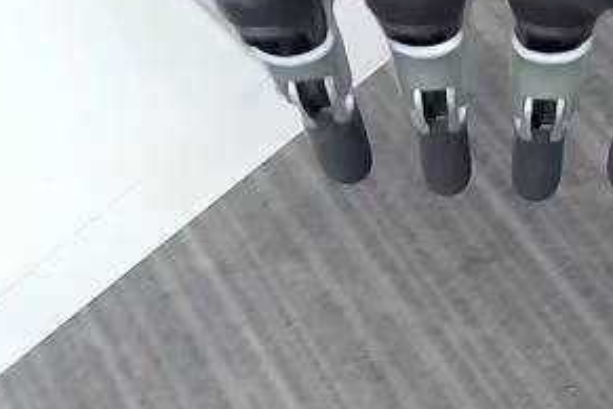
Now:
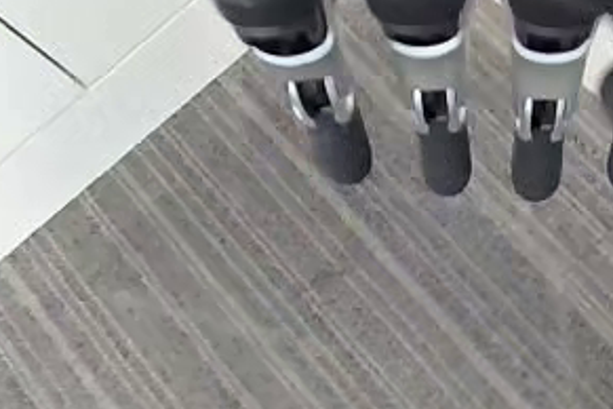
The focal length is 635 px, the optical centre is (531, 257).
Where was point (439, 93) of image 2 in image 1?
on the gripper
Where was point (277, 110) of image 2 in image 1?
hidden
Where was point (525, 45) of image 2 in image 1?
on the gripper
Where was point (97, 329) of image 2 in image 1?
[264, 294]
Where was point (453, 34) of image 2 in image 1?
on the gripper
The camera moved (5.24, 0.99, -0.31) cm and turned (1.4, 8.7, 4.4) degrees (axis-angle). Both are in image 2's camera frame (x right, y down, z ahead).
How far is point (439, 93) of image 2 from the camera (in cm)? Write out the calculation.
In image 1: it moves with the camera, so can't triangulate
Depth ≈ 18.4 cm
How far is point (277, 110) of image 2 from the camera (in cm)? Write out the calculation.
In image 1: hidden, so can't triangulate
Depth ≈ 71.4 cm
